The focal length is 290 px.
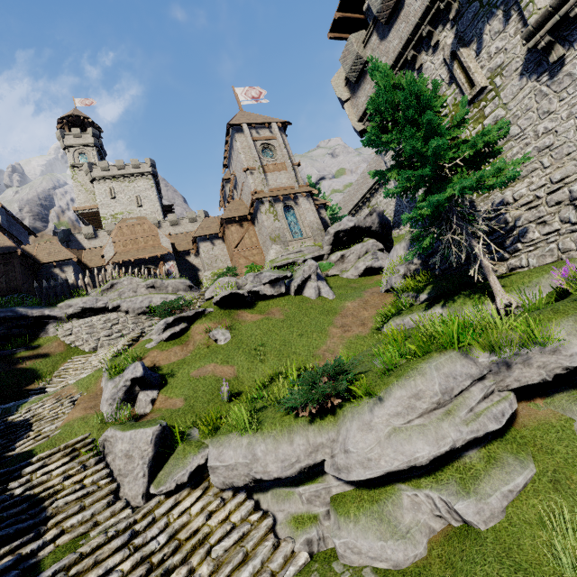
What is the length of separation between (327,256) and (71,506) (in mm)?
22217

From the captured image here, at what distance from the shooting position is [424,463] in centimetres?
513

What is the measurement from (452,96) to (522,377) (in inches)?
483

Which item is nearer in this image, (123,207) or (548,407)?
(548,407)

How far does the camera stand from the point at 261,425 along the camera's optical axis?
725 centimetres

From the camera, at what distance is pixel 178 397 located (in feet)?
36.6

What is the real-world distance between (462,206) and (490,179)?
1.58m

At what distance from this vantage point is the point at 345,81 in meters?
17.4

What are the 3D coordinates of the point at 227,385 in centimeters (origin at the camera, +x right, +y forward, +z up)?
(-229, 1087, -365)

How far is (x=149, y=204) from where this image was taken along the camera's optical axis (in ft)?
173

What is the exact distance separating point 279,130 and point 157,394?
101 ft

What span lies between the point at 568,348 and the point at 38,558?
1146 centimetres

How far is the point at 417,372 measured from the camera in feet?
19.2

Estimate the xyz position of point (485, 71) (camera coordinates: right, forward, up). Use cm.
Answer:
(746, 1093, 821)

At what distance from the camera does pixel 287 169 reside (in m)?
30.9

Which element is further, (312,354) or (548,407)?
(312,354)

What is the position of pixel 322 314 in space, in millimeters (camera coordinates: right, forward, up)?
(1917, 16359, -1457)

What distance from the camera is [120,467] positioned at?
8.33m

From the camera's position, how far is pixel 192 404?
1067cm

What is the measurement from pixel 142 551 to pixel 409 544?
5.53 m

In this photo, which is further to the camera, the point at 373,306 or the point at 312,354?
the point at 373,306

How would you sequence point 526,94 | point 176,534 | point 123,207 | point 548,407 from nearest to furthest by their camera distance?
point 548,407, point 176,534, point 526,94, point 123,207

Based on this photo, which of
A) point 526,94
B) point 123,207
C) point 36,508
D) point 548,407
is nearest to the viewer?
point 548,407
